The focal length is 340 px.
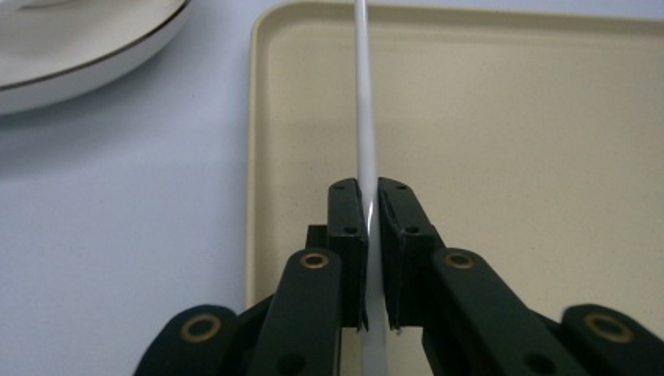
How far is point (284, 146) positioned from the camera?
0.144m

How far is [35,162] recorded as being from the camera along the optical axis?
0.129m

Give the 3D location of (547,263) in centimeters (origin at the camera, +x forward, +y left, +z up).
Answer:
(13.0, -8.3, -2.9)

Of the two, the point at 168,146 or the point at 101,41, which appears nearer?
the point at 168,146

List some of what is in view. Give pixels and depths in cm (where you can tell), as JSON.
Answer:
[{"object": "tray", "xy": [508, 157], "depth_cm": 15.8}, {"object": "chopstick", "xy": [364, 118]}]

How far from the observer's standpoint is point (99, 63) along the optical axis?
0.119 m

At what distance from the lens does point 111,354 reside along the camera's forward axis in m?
0.098

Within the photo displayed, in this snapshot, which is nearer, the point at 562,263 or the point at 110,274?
the point at 110,274

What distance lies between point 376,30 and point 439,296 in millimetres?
175

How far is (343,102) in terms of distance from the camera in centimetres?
16.4

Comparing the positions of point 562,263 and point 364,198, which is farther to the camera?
point 562,263

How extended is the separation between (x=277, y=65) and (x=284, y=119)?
3.8 centimetres

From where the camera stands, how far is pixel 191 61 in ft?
0.557

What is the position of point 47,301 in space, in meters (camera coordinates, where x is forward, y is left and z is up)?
(0.104, 0.087, -0.035)

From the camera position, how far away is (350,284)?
0.078m

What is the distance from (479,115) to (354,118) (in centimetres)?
6.6

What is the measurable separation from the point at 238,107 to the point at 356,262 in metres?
0.108

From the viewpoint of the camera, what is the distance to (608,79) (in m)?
0.204
